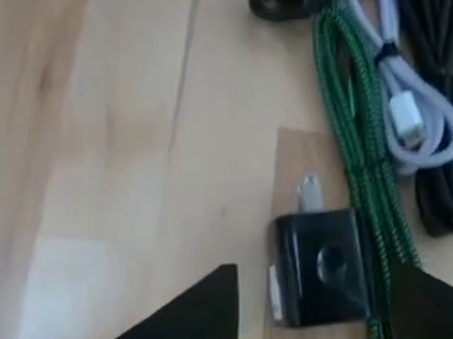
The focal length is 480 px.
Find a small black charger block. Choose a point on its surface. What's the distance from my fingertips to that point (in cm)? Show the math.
Where the fingertips would meet: at (320, 286), depth ≈ 11.0 cm
Small black charger block: at (320, 271), depth ≈ 15.8 cm
Ahead = object depth - fingertip depth = 15.8 - 11.0 = 4.8 cm
Right of the fingertips ≈ 0.5 cm
Down from the fingertips ≈ 0.3 cm
Straight-line distance = √(ahead² + right² + down²) = √(4.8² + 0.5² + 0.3²) = 4.8 cm
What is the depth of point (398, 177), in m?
0.196
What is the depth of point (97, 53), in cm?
19.8
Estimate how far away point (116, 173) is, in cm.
18.6
